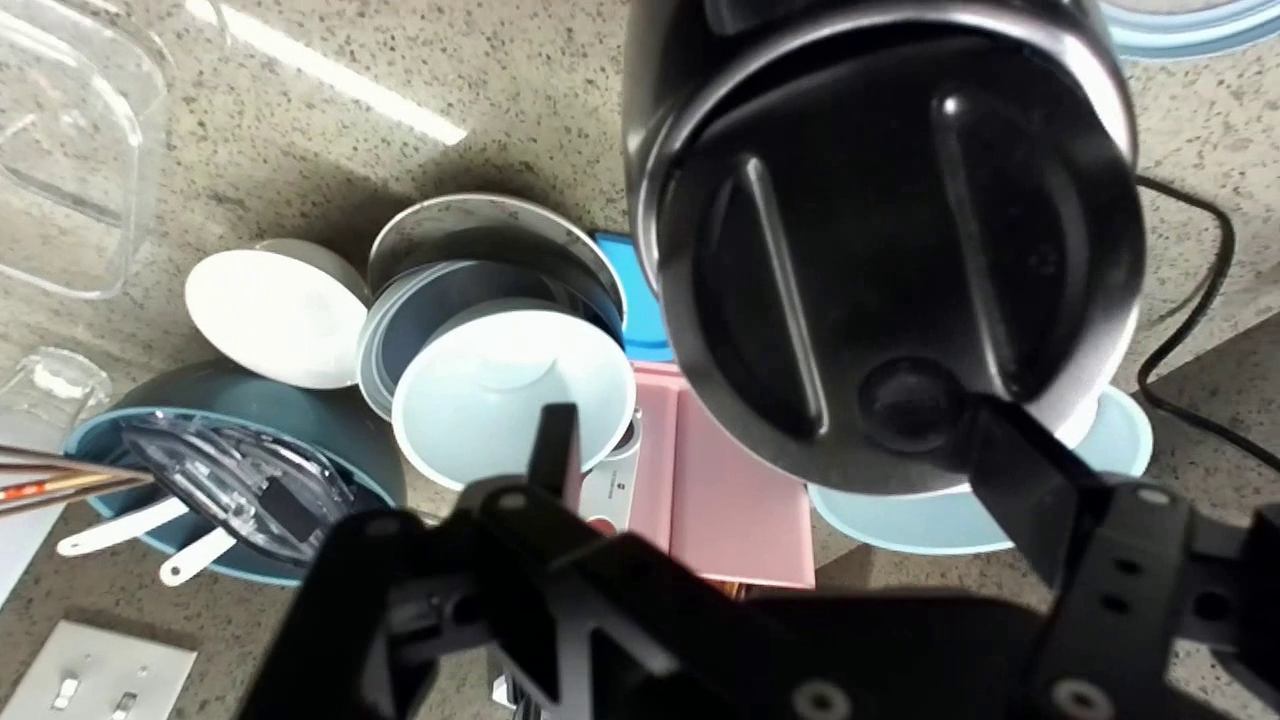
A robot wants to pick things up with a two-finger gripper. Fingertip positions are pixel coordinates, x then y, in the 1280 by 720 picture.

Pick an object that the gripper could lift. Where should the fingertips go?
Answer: [[1163, 305], [1213, 313]]

